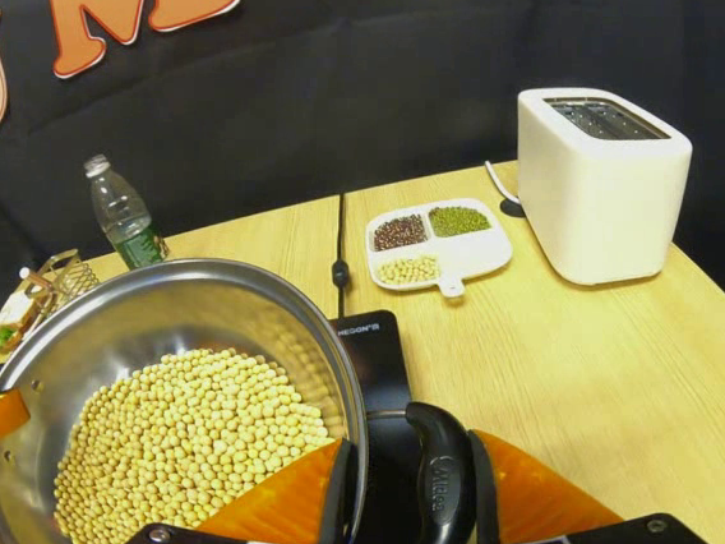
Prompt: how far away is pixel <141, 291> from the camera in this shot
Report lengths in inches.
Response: 10.1 in

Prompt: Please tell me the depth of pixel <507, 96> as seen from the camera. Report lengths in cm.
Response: 64.1 cm

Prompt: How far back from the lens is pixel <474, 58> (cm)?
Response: 59.0 cm

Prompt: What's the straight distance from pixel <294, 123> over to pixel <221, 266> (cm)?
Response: 49.3 cm

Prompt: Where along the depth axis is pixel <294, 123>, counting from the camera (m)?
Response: 0.652 m

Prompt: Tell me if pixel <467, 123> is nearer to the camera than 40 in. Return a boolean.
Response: true

